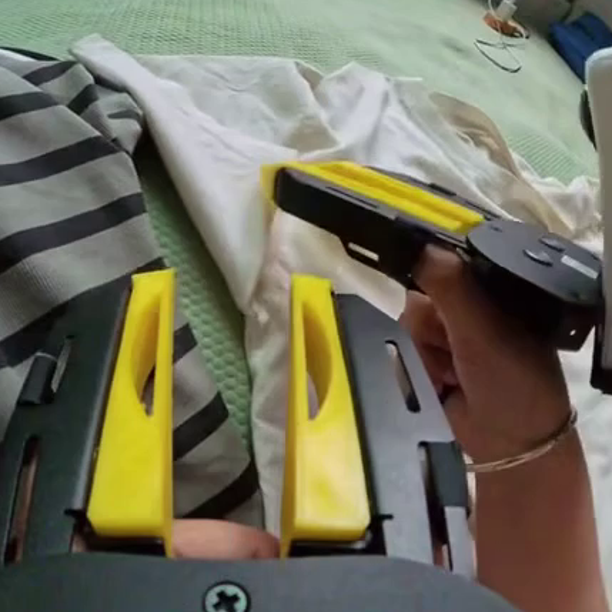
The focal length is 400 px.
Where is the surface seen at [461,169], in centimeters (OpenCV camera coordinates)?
(17.3, -14.6, 41.0)

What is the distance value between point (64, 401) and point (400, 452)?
71 millimetres

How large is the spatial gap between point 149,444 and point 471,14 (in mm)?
1265

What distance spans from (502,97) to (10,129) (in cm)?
74.6

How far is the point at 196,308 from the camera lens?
227 millimetres

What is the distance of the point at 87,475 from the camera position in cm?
6.2

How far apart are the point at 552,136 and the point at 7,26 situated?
83.7cm

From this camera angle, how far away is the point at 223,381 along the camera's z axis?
0.710 ft

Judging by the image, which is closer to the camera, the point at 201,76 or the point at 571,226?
the point at 201,76

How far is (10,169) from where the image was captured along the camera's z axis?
14.5 centimetres

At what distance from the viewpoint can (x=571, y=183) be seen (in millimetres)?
542

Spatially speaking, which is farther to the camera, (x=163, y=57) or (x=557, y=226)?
(x=557, y=226)

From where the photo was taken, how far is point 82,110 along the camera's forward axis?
0.186m

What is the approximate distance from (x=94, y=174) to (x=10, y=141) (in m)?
0.047

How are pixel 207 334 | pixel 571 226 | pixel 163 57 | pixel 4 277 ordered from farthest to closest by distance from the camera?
pixel 571 226, pixel 163 57, pixel 207 334, pixel 4 277

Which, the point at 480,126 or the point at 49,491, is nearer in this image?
the point at 49,491

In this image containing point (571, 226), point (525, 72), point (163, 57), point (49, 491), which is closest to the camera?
point (49, 491)

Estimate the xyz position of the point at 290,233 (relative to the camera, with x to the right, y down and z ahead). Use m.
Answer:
(-0.010, -0.050, 0.272)

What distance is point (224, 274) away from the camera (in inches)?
9.49

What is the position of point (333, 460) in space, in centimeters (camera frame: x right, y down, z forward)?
(0.6, 2.9, 7.5)

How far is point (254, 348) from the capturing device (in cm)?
23.3

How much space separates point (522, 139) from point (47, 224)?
0.636 m

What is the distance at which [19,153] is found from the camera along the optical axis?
0.492ft
